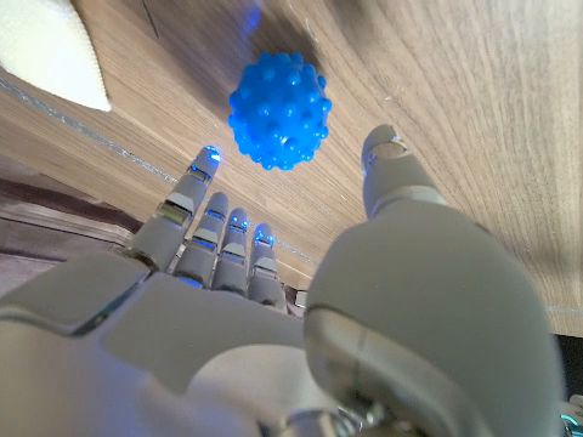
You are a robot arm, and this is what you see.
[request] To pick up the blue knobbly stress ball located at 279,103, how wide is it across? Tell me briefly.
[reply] It measures about 5.1 cm.
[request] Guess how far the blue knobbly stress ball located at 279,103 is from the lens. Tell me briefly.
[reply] It's roughly 13.6 cm from the lens.
